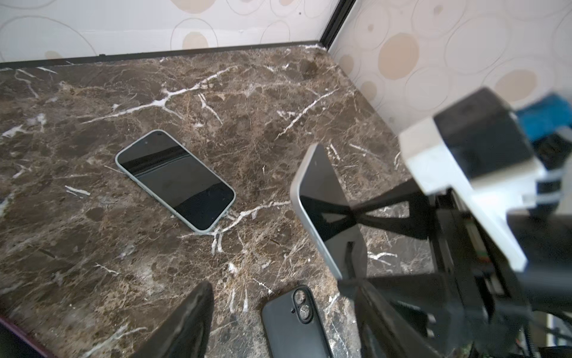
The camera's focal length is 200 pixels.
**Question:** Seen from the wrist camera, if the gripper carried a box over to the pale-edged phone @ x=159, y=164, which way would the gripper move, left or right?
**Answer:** Left.

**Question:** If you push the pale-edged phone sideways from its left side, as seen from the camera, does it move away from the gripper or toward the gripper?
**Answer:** Toward the gripper.

